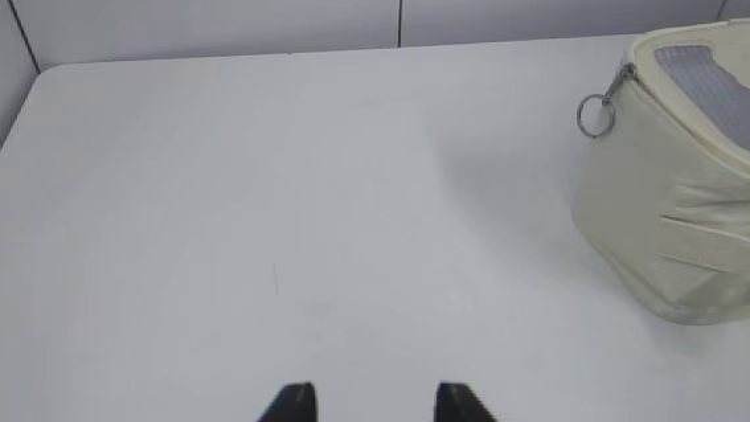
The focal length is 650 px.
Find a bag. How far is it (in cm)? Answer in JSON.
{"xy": [688, 180], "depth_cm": 38.6}
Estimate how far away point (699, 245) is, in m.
0.404
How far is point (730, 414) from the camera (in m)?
0.399
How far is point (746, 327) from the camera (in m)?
0.444
